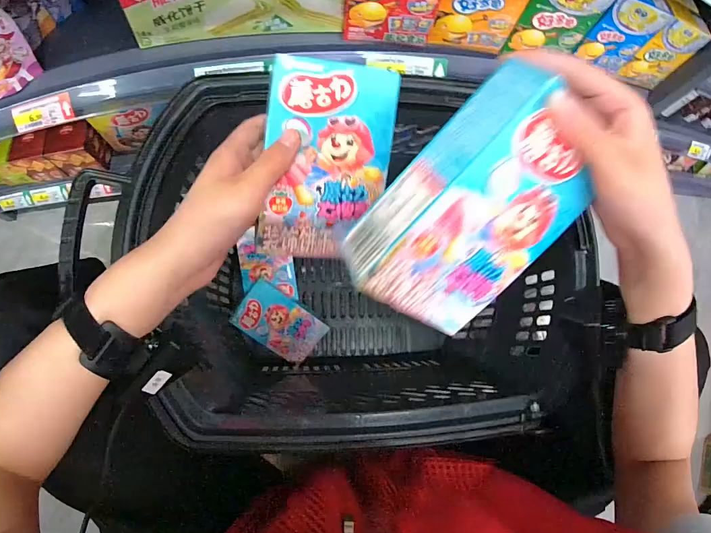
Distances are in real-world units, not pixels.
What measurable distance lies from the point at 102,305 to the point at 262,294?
15.89 inches

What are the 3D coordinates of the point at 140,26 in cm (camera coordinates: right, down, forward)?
(-22.5, -26.2, 34.9)

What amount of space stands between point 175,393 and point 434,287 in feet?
0.939

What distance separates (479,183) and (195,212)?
15.7 centimetres

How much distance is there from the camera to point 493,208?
0.623 ft

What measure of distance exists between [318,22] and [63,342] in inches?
15.18

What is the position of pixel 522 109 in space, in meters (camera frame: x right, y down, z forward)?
(0.074, -0.068, 0.162)

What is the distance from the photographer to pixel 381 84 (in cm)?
26.2

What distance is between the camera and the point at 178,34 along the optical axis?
373 millimetres

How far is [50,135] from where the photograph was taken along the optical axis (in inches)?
19.99

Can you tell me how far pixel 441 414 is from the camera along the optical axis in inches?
15.10

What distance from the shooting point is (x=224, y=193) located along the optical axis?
23.4 centimetres

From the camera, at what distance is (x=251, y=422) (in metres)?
0.352

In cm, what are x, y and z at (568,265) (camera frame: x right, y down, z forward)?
(25.1, -0.1, 44.2)

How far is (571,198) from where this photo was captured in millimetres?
200

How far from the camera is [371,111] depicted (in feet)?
0.871
